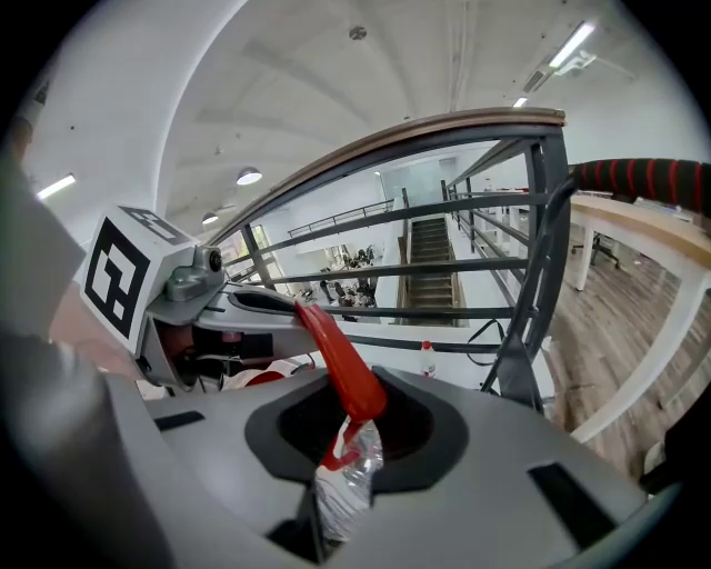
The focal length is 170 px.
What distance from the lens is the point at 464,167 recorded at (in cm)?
455.7

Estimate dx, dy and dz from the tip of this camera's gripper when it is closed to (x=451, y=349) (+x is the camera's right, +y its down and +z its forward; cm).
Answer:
(39.3, 21.5, 50.5)

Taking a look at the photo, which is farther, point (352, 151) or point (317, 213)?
point (317, 213)

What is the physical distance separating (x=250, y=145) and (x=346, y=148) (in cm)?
458.8

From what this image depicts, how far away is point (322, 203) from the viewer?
23.026 ft

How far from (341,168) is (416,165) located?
6.953 m

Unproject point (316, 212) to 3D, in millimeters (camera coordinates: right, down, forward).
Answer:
(-1934, -3331, 7284)

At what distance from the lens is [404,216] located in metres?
0.464

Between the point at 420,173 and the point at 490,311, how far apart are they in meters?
6.918

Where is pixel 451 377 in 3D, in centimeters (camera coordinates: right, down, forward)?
(41.9, 41.5, 63.5)

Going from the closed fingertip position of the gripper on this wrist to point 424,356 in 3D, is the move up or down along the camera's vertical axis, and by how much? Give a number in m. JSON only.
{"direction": "down", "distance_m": 0.227}

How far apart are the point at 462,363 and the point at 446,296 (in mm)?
4156

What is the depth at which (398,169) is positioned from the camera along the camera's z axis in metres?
5.811

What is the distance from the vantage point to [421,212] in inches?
17.29

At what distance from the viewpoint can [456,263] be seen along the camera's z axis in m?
0.465

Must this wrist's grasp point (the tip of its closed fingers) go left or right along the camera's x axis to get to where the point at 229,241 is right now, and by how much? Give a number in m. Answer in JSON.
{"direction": "left", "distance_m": 5.236}

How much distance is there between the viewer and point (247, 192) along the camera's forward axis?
16.184 feet

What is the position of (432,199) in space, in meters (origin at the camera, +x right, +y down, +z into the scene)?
(2.829, -3.215, 5.611)

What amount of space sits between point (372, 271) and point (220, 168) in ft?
16.852

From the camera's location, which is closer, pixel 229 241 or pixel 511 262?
pixel 511 262

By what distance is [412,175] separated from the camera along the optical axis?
566.1cm

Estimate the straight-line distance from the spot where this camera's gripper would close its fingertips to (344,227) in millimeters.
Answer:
526

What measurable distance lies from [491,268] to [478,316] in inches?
7.21

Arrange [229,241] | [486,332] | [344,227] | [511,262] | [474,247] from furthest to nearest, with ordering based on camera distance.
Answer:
1. [229,241]
2. [474,247]
3. [486,332]
4. [344,227]
5. [511,262]

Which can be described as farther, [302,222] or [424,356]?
[302,222]

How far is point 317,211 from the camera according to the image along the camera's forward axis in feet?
23.748

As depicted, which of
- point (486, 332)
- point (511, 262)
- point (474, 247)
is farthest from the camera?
point (474, 247)
